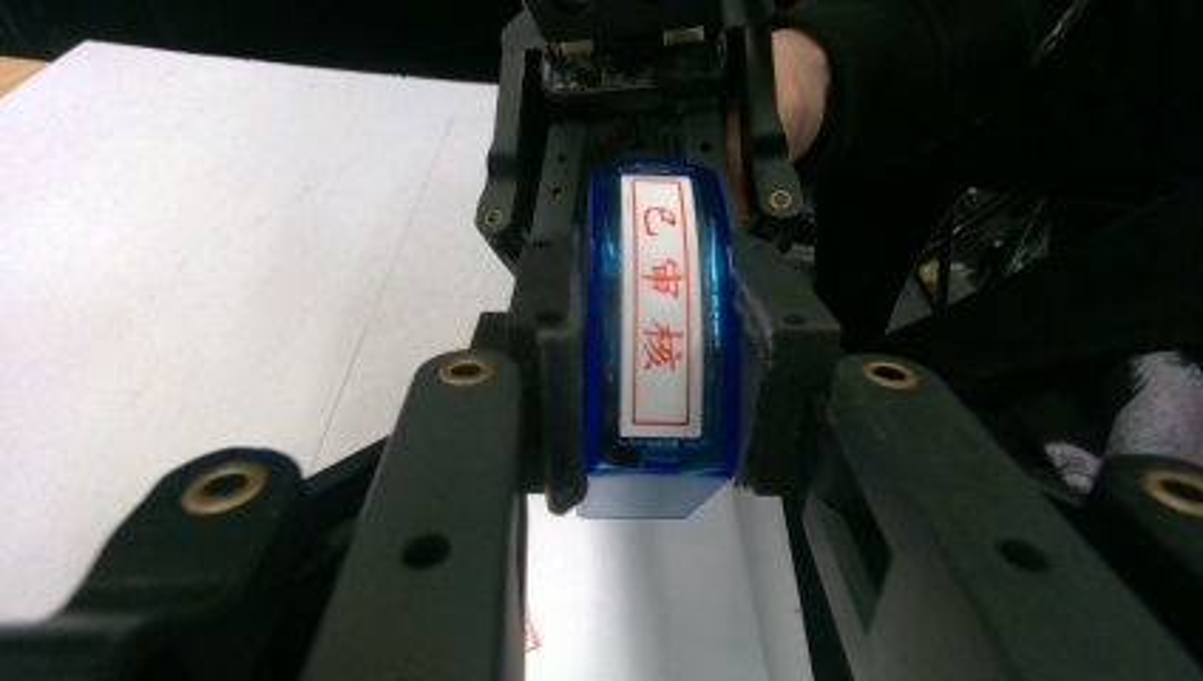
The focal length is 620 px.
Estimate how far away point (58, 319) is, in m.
0.296
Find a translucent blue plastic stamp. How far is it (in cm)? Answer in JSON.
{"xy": [662, 347], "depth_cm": 9.8}
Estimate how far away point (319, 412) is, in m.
0.274
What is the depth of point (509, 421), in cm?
7.0
